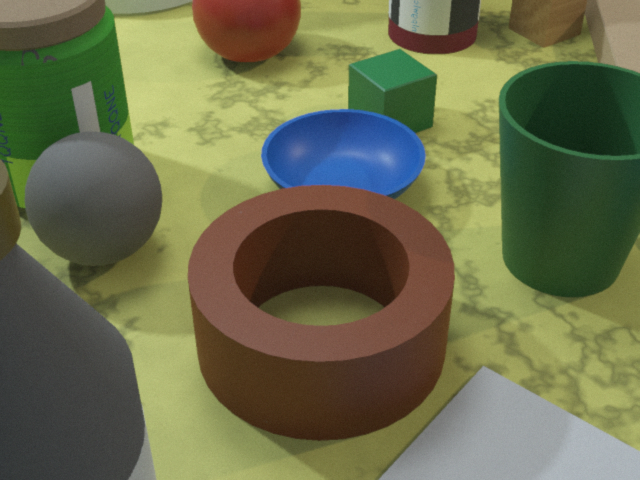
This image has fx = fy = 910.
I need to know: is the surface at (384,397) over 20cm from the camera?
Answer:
Yep.
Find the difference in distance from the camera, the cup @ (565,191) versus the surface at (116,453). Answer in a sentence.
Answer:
My estimate is 18.4cm.
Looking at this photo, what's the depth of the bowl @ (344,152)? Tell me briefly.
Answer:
53.4cm or so.
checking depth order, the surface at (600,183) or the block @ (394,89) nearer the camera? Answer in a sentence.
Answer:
That's the surface at (600,183).
